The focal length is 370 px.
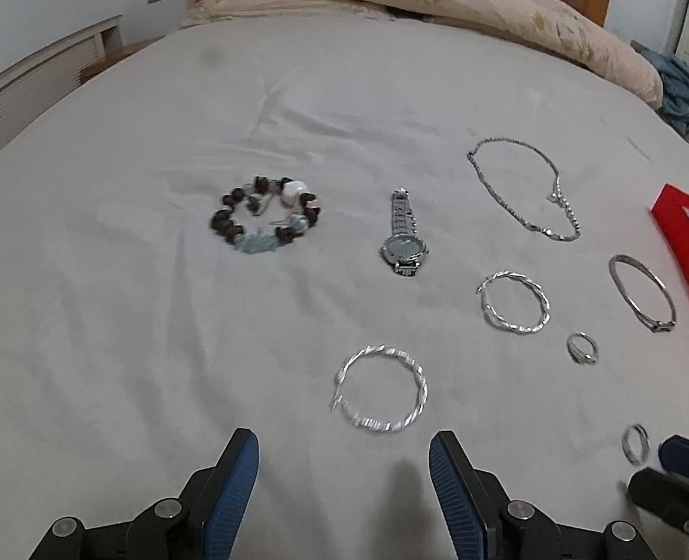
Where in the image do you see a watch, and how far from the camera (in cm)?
(403, 235), 21.3 cm

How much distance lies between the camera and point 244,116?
0.336 meters

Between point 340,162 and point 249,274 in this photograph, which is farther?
point 340,162

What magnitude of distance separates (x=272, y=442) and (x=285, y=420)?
0.011 metres

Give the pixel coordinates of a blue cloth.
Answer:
(680,90)

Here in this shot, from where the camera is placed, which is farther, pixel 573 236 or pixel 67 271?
pixel 573 236

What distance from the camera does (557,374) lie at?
15.4 centimetres

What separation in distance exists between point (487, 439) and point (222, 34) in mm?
1062

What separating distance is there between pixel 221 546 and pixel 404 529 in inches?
2.86

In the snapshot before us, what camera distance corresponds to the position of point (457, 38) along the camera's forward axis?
82.2 cm

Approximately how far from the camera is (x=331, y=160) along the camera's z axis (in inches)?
10.65

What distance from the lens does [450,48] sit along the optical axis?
26.98 inches

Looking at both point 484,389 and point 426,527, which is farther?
point 484,389

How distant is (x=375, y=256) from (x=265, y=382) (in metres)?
0.092

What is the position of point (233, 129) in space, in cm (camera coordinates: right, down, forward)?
(-10.1, -14.4, 31.5)

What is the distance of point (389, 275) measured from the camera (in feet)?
0.628

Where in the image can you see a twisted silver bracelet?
(382, 397)

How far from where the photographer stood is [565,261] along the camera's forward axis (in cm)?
21.0

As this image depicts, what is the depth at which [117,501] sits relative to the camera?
0.350ft

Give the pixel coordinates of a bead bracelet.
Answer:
(265,215)

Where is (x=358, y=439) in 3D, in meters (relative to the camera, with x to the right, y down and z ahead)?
(0.005, 0.061, 0.132)
